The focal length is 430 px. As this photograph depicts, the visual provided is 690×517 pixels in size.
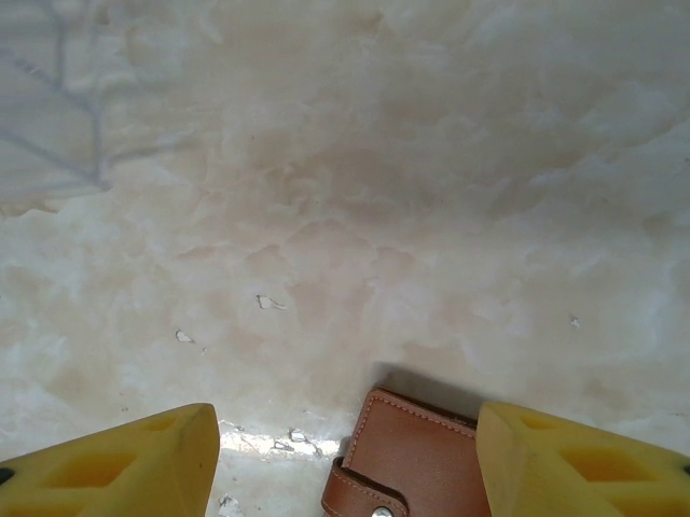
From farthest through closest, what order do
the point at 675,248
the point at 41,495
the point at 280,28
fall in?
1. the point at 280,28
2. the point at 675,248
3. the point at 41,495

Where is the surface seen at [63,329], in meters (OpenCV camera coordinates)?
(-0.164, 0.038, 0.244)

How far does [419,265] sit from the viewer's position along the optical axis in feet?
0.696

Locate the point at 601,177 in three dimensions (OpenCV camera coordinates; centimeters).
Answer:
(12.1, -4.1, 19.8)

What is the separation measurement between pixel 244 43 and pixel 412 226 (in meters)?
0.132

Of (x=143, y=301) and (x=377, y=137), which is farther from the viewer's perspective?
(x=143, y=301)

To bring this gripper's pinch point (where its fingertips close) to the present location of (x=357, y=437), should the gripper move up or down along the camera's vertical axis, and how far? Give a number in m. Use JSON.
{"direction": "down", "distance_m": 0.049}

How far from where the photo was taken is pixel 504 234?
20.6cm

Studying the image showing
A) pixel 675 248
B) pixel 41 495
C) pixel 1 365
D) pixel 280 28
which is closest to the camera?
pixel 41 495

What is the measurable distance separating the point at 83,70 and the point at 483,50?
0.719 ft

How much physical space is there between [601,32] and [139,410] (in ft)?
1.007

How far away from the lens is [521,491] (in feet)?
0.236

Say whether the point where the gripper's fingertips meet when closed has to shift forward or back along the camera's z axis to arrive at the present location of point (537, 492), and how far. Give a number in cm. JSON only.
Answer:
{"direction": "back", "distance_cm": 2.7}

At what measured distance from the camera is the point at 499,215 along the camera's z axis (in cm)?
20.6

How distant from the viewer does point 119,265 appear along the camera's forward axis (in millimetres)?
238

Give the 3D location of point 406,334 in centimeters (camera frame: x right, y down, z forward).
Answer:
(3.1, 3.6, 21.4)

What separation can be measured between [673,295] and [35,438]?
1.155ft

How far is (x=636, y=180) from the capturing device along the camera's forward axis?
196mm

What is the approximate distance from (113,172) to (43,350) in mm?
113

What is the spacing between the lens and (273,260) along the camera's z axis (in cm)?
22.4

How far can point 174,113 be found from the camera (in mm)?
231

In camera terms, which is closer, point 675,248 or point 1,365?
point 675,248

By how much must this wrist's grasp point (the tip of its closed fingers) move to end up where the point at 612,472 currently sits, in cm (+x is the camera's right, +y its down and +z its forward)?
(4.4, -0.1, -2.4)

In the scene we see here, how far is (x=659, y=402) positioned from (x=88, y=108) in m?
0.333

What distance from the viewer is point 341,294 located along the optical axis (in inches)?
8.61

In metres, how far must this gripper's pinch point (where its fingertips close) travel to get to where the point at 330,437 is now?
0.140

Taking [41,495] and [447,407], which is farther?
[447,407]
